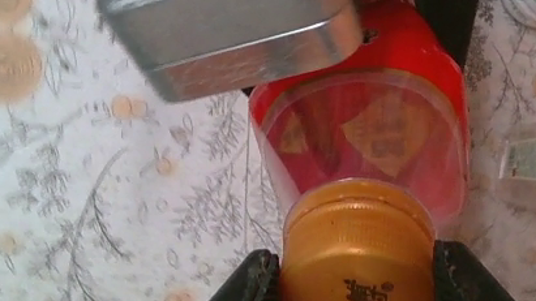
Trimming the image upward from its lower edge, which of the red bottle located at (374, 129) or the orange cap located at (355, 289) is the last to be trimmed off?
The red bottle.
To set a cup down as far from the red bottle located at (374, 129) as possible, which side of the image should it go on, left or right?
Left.
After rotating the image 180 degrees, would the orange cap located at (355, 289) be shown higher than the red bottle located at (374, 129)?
Yes.
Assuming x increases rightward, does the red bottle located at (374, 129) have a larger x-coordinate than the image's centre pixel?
Yes.
